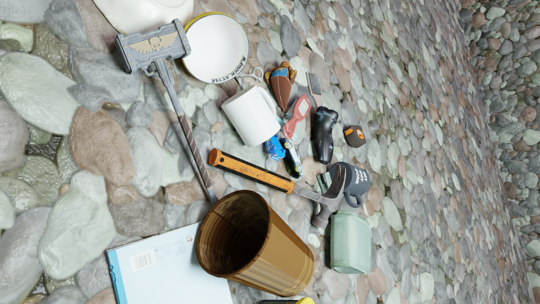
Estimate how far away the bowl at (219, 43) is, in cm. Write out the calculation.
Edge pixels: (215, 12), (215, 83)
Real span parallel to the image plane ~ 12.4 cm
Span in the image = 83 - 12 = 71 px
Focal length ~ 390 px
Depth = focal length * real span / span in the image = 390 * 12.4 / 71 = 68.1 cm
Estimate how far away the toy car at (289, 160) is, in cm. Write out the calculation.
Edge pixels: (287, 139), (296, 178)
Real span parallel to the image plane ~ 8.3 cm
Span in the image = sqrt((296 - 287)**2 + (178 - 139)**2) = 40 px
Depth = focal length * real span / span in the image = 390 * 8.3 / 40 = 80.9 cm
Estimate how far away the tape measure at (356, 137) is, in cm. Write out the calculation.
Edge pixels: (350, 125), (358, 147)
Real span parallel to the image plane ~ 6.2 cm
Span in the image = sqrt((358 - 350)**2 + (147 - 125)**2) = 23 px
Depth = focal length * real span / span in the image = 390 * 6.2 / 23 = 105.1 cm
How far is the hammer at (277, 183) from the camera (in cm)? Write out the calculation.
Edge pixels: (212, 149), (329, 217)
Real span parallel to the image plane ~ 25.8 cm
Span in the image = sqrt((329 - 212)**2 + (217 - 149)**2) = 135 px
Depth = focal length * real span / span in the image = 390 * 25.8 / 135 = 74.5 cm
